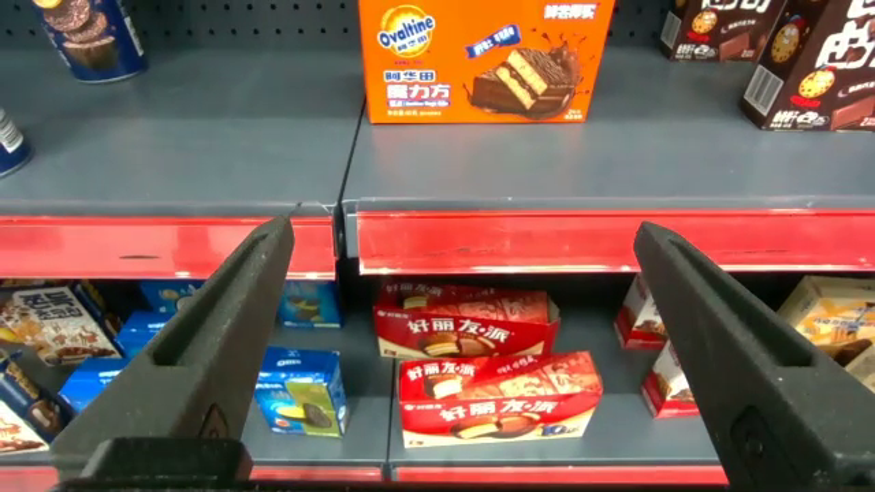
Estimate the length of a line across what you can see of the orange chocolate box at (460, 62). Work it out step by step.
True size ≈ 15.4 cm
Endpoints: (364, 62), (600, 62)
Size in the image = 600 − 364 = 236 px
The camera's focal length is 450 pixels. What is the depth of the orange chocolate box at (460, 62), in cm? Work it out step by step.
Depth = focal length × true size / size in the image = 450 × 15.4 / 236 = 29.4 cm
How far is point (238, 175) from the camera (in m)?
0.27
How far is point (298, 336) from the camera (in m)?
0.62
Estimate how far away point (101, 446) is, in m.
0.06
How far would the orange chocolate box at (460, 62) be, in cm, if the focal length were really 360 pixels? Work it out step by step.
Depth = focal length × true size / size in the image = 360 × 15.4 / 236 = 23.5 cm
